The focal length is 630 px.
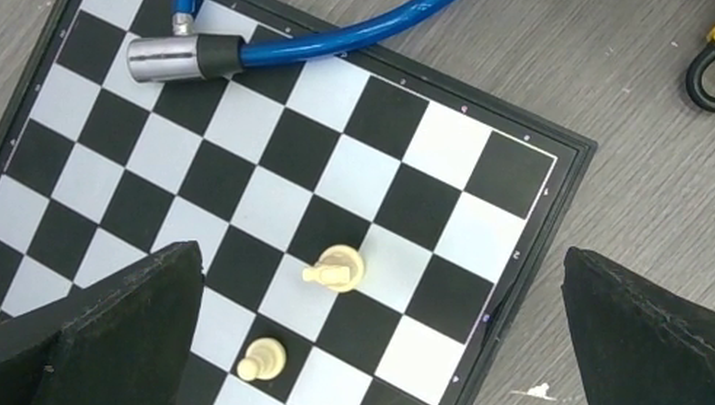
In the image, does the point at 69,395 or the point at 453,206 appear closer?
the point at 69,395

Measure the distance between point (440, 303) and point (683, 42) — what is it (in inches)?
7.41

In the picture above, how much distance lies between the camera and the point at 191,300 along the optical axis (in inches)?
5.70

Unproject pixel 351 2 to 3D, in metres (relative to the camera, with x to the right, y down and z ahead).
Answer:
(-0.003, -0.116, 0.360)

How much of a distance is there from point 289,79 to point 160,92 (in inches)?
3.00

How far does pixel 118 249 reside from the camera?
0.37m

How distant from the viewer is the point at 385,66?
334mm

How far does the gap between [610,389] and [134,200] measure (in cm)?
30.4

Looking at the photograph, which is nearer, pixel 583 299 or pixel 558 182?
pixel 583 299

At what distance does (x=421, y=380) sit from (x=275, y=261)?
0.10 meters

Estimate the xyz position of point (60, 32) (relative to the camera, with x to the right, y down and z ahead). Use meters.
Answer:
(-0.175, -0.101, 0.377)

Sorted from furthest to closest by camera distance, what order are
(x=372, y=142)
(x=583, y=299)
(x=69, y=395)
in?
(x=372, y=142) → (x=583, y=299) → (x=69, y=395)

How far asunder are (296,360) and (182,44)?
17.7 cm

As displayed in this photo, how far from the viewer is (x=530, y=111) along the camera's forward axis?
318 mm

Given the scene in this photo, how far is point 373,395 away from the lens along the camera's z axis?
332 millimetres

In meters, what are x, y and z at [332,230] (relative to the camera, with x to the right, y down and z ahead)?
(-0.013, 0.015, 0.338)

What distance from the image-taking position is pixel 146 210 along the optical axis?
36.2cm

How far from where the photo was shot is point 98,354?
0.10m

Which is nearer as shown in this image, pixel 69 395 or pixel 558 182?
pixel 69 395

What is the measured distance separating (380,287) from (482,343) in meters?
0.06

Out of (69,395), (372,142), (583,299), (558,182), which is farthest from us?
(372,142)

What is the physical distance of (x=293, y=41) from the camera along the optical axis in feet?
1.09

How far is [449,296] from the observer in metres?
0.32
